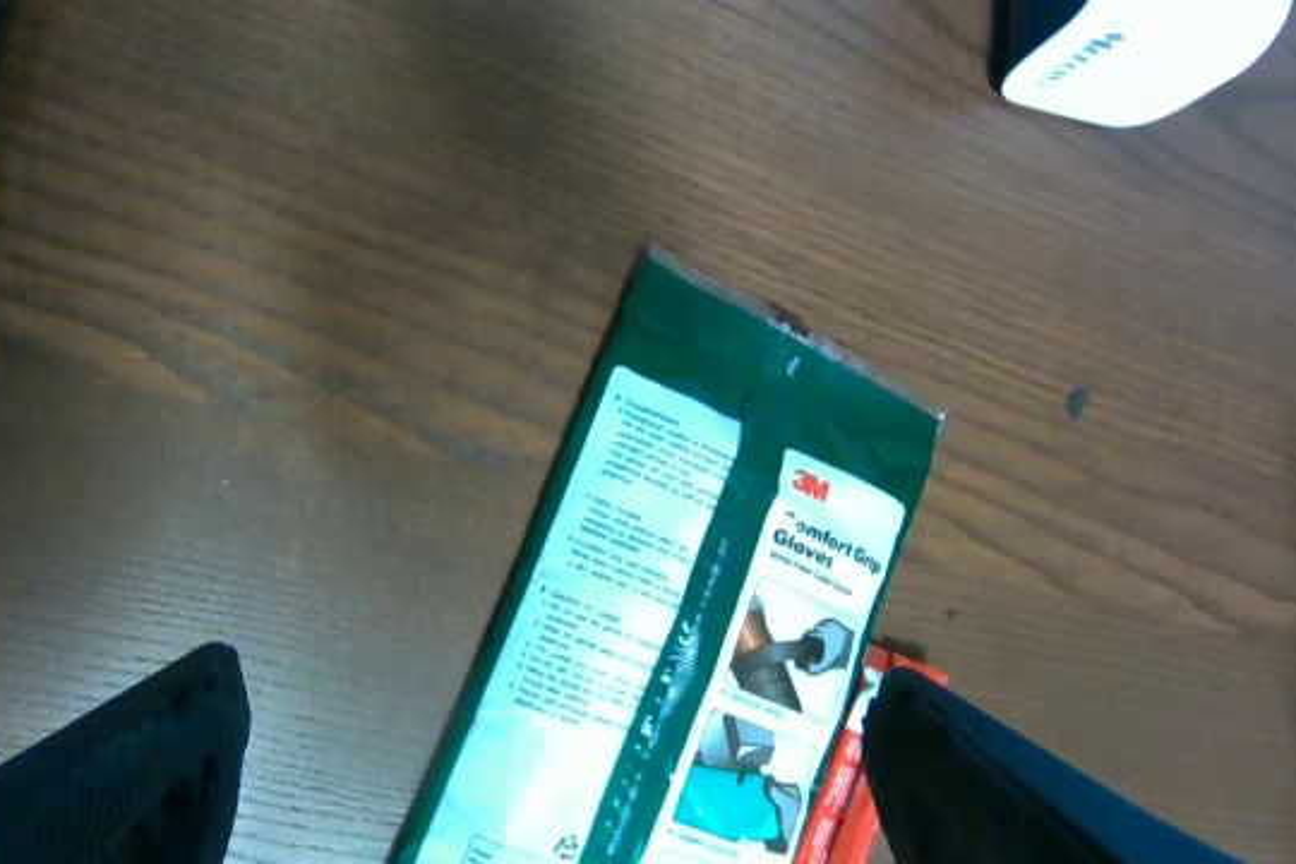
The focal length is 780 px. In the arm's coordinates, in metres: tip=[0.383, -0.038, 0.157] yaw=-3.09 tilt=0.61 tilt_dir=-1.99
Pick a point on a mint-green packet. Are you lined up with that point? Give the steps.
Mint-green packet: pixel (649, 718)
Where the gripper would land, going straight down: (395, 574)
Offset right in the image: about 0.082 m
Offset up in the image: about -0.047 m
Image right, in the arm's axes = (cos(yaw), sin(yaw)) = (cos(-3.09), sin(-3.09)) = (-0.999, -0.052)
Image up, in the arm's axes = (-sin(yaw), cos(yaw)) = (0.052, -0.999)
Move = offset right * image right + offset up * image up = 0.082 * (-0.999, -0.052) + (-0.047) * (0.052, -0.999) = (-0.084, 0.043) m
New position = tip + move = (0.383, -0.038) + (-0.084, 0.043) = (0.299, 0.005) m
Length of the move = sqrt((-0.084)^2 + 0.043^2) = 0.094 m
Lined up (within 0.02 m)? 0.094 >= 0.02, so no
